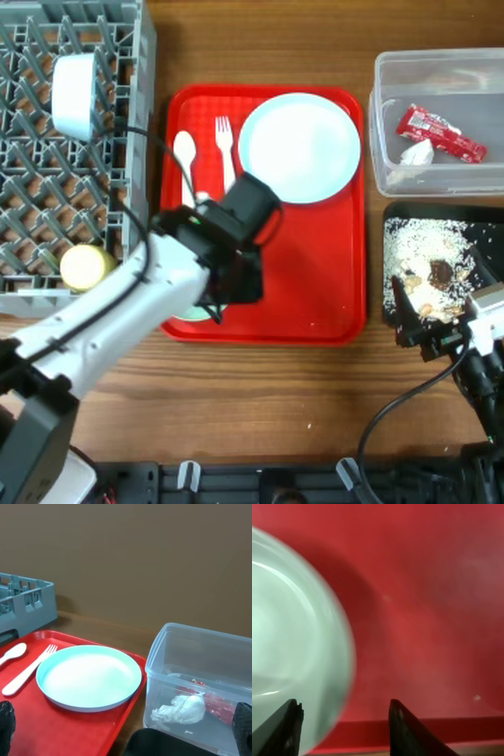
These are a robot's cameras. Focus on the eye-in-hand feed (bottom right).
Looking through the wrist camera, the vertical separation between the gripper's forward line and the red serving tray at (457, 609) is 2.0 centimeters up.
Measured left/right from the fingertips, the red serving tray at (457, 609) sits 7.3 centimeters right.
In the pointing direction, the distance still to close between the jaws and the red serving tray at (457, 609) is 6.7 centimeters.
